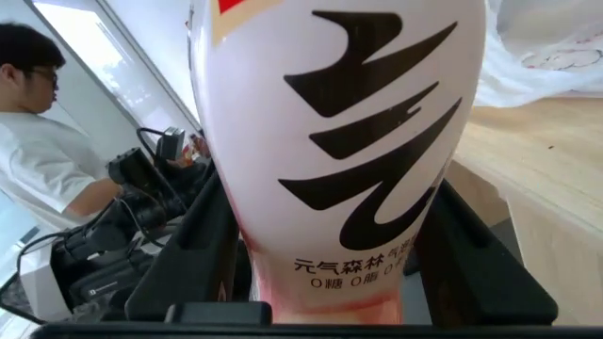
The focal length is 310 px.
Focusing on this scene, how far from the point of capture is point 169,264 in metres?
0.075

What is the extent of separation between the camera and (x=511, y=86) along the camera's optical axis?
352mm

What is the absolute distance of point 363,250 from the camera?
0.260 feet

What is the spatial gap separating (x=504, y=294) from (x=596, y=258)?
228 mm

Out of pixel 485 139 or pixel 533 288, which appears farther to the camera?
pixel 485 139

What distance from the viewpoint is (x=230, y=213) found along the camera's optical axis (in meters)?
0.092

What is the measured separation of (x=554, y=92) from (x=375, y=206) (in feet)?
1.186

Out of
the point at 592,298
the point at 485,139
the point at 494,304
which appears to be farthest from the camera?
the point at 485,139

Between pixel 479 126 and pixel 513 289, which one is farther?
pixel 479 126

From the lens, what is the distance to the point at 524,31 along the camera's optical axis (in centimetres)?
47.4

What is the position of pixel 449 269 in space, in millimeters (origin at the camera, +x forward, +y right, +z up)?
(79, 39, -26)

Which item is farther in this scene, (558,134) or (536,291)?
(558,134)

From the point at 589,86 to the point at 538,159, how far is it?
10.3cm

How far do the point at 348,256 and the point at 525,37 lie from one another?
0.555m

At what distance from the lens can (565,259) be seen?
26.0 centimetres

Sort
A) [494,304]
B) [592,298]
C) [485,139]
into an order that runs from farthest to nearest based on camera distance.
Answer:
[485,139], [592,298], [494,304]

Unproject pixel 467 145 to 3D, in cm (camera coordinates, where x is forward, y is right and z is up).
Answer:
(35.7, 19.9, 2.8)

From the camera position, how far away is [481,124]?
0.369 metres

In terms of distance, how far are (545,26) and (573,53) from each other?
0.341 ft

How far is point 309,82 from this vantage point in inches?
2.17

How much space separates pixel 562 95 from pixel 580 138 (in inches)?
3.06

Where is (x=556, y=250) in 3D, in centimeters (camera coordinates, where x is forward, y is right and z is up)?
(26.6, 22.7, -7.1)

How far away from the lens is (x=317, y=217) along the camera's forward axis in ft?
0.234
